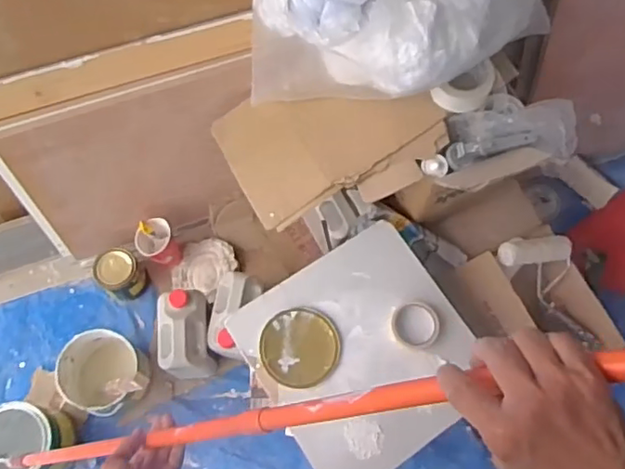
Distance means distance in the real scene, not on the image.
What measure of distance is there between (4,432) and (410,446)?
0.85 m

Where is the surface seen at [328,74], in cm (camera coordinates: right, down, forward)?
(3.0, -30.5, 114.0)

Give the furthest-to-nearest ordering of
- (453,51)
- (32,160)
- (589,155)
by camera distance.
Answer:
1. (589,155)
2. (32,160)
3. (453,51)

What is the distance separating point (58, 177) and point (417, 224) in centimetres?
78.5

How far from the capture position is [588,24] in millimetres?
1395

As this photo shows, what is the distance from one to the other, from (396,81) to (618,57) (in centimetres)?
84.2

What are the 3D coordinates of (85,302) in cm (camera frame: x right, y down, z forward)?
(-58.5, 17.5, 154.1)

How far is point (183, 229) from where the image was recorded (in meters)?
1.53

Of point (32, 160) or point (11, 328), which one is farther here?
point (11, 328)

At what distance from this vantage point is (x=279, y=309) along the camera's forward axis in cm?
117.5

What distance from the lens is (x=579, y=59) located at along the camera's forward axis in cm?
146.5

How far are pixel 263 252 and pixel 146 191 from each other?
1.136 feet

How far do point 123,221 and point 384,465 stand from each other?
808mm

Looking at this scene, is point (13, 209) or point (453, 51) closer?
point (453, 51)

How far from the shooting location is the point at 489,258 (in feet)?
4.38

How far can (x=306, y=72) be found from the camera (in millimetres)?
1143

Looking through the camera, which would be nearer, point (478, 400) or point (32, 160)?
point (478, 400)

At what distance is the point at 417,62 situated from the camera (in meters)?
0.95

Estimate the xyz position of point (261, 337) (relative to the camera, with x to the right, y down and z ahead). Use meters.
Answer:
(-0.099, 0.200, 1.159)

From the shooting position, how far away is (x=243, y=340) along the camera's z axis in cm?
116.7

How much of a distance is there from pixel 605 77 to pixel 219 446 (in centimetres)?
133.8

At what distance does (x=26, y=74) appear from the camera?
3.574ft

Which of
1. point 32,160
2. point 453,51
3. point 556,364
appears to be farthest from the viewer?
point 32,160
